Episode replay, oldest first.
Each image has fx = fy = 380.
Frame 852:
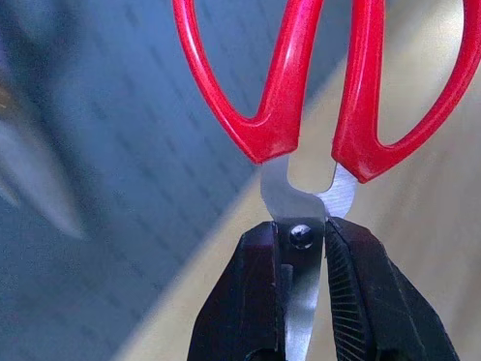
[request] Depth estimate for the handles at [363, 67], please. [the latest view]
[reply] 9.4 centimeters
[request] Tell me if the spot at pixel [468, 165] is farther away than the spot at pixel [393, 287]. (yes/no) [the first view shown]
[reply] yes
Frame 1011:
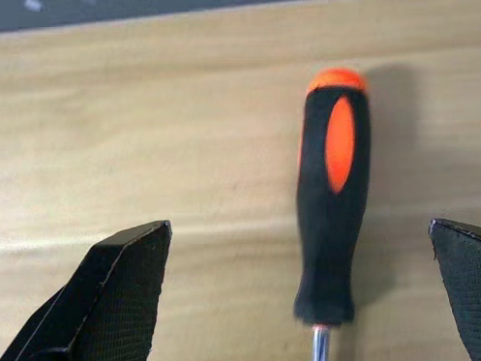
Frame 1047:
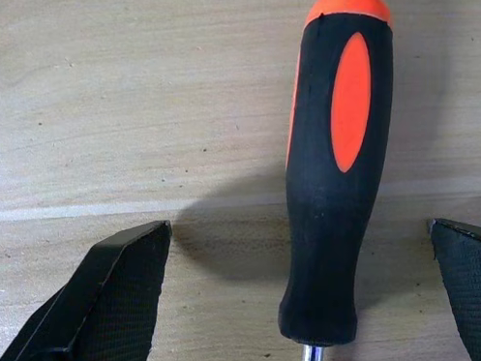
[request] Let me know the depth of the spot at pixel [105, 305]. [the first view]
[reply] 25.6 centimeters
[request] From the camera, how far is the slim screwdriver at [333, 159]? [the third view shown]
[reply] 8.6 centimeters
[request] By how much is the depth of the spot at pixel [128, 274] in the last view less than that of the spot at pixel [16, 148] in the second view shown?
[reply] 11.5 centimeters
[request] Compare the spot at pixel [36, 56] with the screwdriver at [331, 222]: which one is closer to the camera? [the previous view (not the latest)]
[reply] the screwdriver at [331, 222]
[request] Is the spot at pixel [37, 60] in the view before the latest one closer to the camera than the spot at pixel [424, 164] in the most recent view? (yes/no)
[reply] no
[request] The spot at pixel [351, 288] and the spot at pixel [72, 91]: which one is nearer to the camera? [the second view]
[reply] the spot at pixel [351, 288]
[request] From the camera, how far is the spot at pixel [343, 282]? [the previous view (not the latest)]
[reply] 13.3 centimeters
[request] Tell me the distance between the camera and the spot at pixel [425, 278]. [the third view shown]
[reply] 9.9 centimeters
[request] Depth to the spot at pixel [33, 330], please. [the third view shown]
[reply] 6.2 centimeters
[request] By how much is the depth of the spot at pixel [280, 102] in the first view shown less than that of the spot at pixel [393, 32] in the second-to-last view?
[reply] 8.1 centimeters
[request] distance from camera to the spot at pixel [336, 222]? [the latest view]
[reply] 8.7 centimeters
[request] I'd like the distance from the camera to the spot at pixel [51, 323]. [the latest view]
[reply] 6.1 centimeters
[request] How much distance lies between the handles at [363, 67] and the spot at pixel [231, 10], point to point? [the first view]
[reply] 22.1 centimeters
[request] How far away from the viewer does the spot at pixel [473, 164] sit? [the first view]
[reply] 25.5 centimeters
